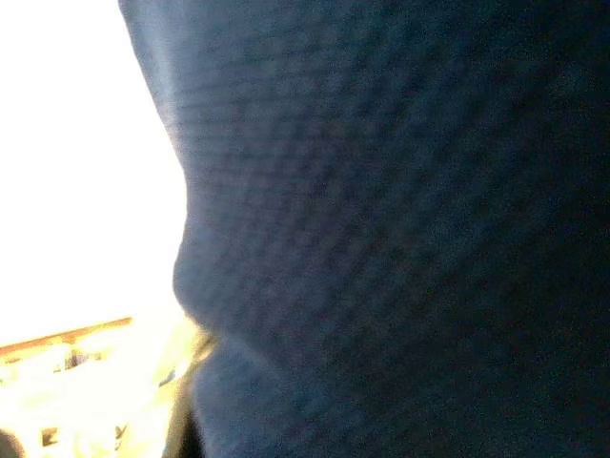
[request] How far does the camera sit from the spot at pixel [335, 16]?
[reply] The camera is 2.4 inches from the spot at pixel [335, 16].
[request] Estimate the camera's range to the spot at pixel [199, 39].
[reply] I'd say 2.9 inches.
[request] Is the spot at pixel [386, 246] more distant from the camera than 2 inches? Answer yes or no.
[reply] Yes
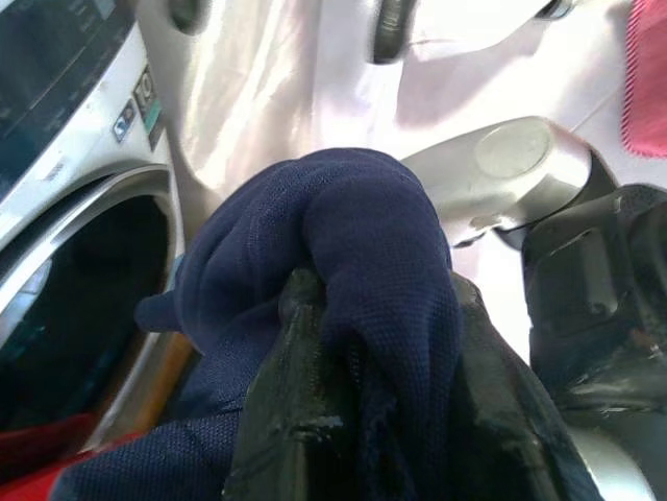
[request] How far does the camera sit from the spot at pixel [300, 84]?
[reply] The camera is 18.0 inches from the spot at pixel [300, 84].
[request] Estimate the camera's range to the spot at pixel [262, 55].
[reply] I'd say 17.7 inches.
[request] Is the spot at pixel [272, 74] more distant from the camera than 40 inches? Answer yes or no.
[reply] No
